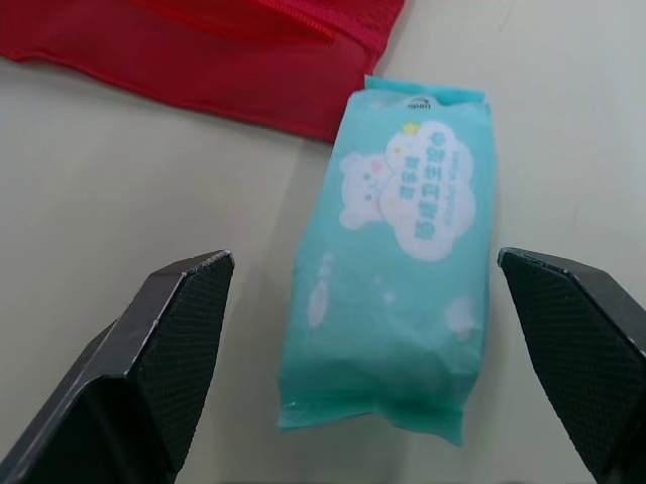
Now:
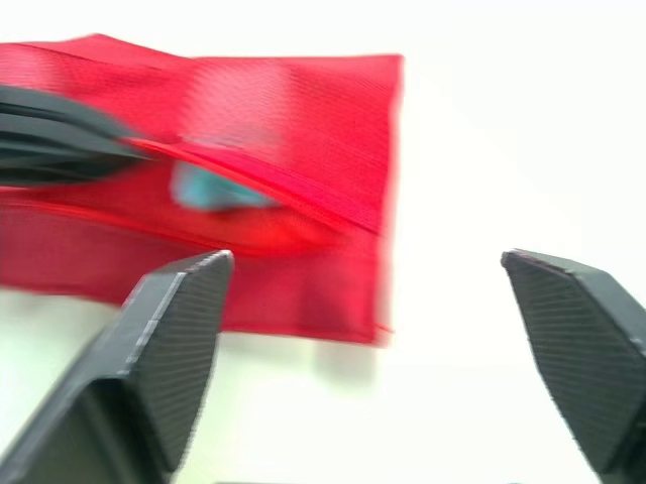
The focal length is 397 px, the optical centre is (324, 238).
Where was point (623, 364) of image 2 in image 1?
on the gripper
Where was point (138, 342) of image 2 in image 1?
on the gripper
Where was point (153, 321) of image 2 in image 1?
on the gripper
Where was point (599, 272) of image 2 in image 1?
on the gripper
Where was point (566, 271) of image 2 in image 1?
on the gripper
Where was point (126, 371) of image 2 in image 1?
on the gripper
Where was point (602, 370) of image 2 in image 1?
on the gripper
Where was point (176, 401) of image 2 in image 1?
on the gripper
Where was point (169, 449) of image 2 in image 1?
on the gripper
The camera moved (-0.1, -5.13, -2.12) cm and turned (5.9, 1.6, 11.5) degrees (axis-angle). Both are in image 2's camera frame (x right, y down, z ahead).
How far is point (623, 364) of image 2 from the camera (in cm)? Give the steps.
In image 1: it moves with the camera, so can't triangulate
Depth ≈ 6.1 cm
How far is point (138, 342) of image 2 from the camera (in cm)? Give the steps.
In image 1: it moves with the camera, so can't triangulate
Depth ≈ 5.9 cm
